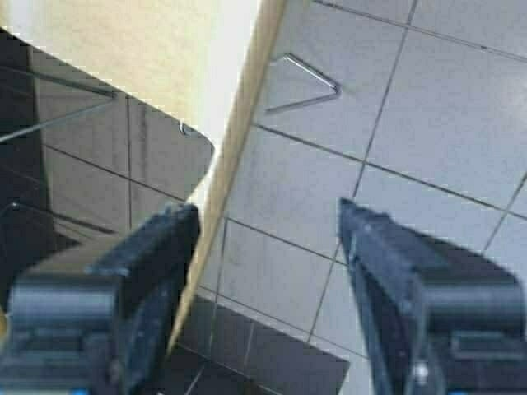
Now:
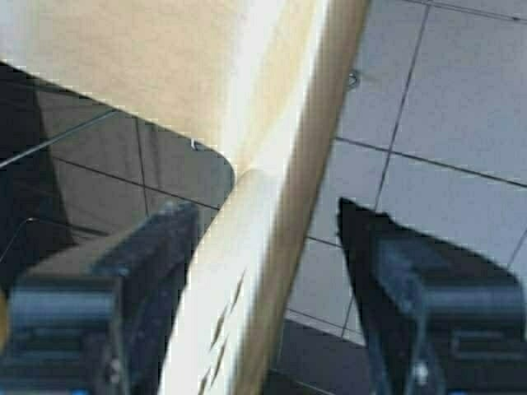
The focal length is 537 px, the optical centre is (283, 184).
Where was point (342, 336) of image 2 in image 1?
[308, 342]
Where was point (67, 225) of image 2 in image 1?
[50, 212]
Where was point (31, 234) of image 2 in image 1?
[13, 220]
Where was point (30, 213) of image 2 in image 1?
[16, 199]
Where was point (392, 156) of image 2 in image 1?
[366, 167]
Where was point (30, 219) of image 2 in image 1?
[14, 204]
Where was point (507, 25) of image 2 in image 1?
[477, 52]
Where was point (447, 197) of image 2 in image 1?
[414, 209]
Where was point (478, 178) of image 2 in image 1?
[444, 194]
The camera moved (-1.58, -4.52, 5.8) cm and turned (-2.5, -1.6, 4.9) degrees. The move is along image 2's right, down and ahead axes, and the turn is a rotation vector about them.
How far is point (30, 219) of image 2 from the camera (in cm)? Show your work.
Same point in image 1: (14, 204)
Lens distortion: small
Without the rotation = (14, 204) rotated by (2.5, 1.6, -4.9) degrees = (35, 202)
Parallax in y = 202 - 219 = -17 px
Pixels from centre = 202 - 184 = 18 px
Depth = (focal length * move down - pixels from centre * move ahead) / parallax = (537 * (-4.52) - 18 * 5.8) / (-17) = (-2427.24 - 104.4) / (-17) = -2531.64 / (-17) = 148.9 cm
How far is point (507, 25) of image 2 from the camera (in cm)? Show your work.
Same point in image 1: (477, 52)
Lens distortion: small
Without the rotation = (477, 52) rotated by (2.5, 1.6, -4.9) degrees = (483, 8)
Parallax in x = 483 - 507 = -24 px
Pixels from centre = 483 - 283 = 200 px
Depth = (focal length * move right - pixels from centre * move ahead) / parallax = (537 * (-1.58) - 200 * 5.8) / (-24) = (-848.46 - 1160) / (-24) = -2008.46 / (-24) = 83.7 cm
